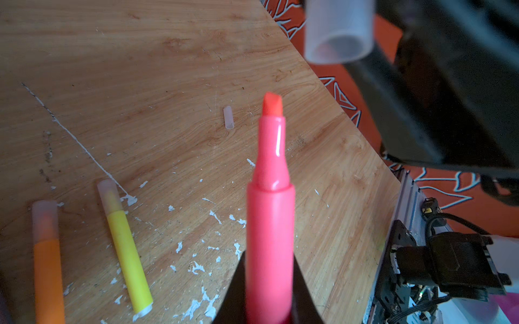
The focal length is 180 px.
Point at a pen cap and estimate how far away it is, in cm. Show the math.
Position in the image: (107, 187)
Edge pixels: (104, 180), (114, 211)
Apparent size = sqrt((114 - 104)**2 + (211 - 180)**2) = 33 px
Physical size ~ 3.4 cm
Depth = focal length * physical size / apparent size = 180 * 3.4 / 33 = 18.5 cm
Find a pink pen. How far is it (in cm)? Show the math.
Position in the image: (271, 190)
Edge pixels: (247, 208), (294, 209)
Apparent size = sqrt((294 - 247)**2 + (209 - 208)**2) = 47 px
Physical size ~ 1.4 cm
Depth = focal length * physical size / apparent size = 180 * 1.4 / 47 = 5.4 cm
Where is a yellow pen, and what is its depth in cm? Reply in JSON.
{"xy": [139, 293], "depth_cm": 17.7}
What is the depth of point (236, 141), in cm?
31.8
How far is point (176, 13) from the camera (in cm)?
37.5
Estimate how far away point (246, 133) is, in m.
0.34
